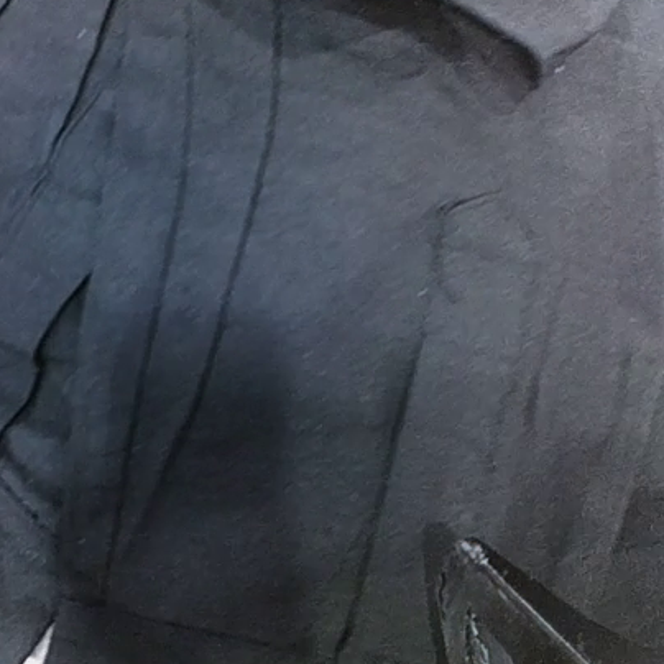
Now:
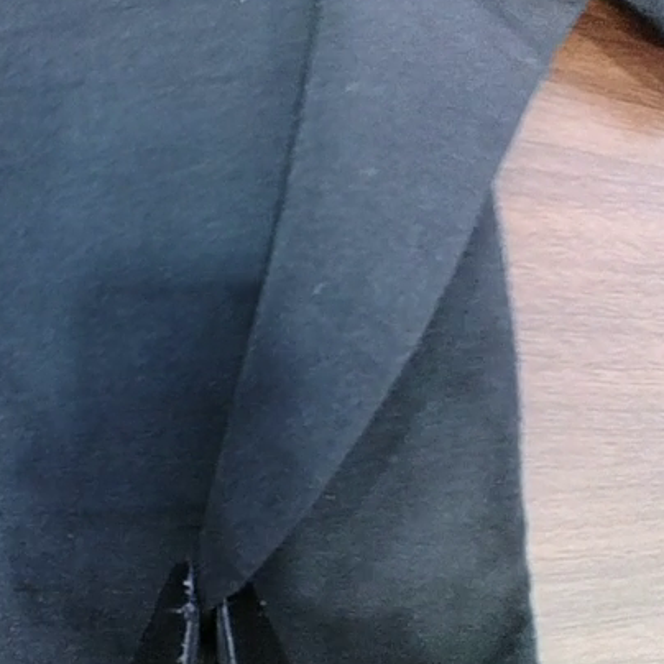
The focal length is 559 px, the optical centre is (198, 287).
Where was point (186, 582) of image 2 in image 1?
on the gripper
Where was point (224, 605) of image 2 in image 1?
on the gripper
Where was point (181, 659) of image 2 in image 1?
on the gripper
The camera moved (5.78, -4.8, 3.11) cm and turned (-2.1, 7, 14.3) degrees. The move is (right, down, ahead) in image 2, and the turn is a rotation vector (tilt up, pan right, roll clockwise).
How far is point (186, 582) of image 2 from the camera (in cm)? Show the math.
Match in image 1: it moves with the camera, so can't triangulate
Estimated depth ≈ 8.2 cm
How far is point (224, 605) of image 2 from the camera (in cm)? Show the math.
Match in image 1: it moves with the camera, so can't triangulate
Estimated depth ≈ 7.6 cm
